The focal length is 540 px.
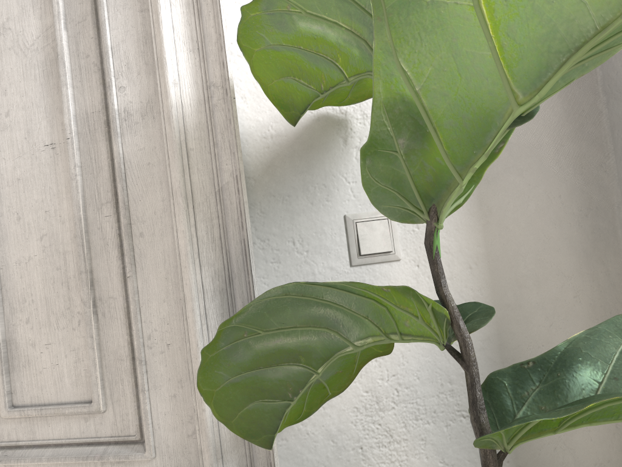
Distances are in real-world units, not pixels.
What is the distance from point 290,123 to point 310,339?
0.32m

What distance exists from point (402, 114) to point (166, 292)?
50cm

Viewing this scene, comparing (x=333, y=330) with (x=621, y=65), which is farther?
(x=621, y=65)

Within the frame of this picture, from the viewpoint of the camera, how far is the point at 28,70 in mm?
904

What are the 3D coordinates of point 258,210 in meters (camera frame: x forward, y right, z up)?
(0.81, -0.08, 0.04)

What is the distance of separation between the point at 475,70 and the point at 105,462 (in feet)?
2.55

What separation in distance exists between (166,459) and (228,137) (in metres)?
0.49

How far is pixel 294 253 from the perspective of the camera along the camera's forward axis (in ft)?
2.68

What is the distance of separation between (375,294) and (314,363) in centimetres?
14

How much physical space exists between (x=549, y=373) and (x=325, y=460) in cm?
44

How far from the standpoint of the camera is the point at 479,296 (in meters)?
0.85

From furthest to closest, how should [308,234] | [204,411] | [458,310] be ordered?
[308,234]
[204,411]
[458,310]

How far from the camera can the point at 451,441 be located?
0.83 m

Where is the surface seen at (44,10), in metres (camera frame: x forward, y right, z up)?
(0.90, -0.44, 0.38)

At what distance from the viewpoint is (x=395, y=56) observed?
0.40m

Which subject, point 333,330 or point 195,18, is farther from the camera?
point 195,18

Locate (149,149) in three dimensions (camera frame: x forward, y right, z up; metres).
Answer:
(0.82, -0.25, 0.13)

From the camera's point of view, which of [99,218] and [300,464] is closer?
[300,464]

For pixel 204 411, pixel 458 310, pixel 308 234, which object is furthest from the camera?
pixel 308 234

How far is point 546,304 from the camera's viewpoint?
870 millimetres

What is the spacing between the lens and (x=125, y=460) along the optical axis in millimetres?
814

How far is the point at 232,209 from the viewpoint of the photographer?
779mm

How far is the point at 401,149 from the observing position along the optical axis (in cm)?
46
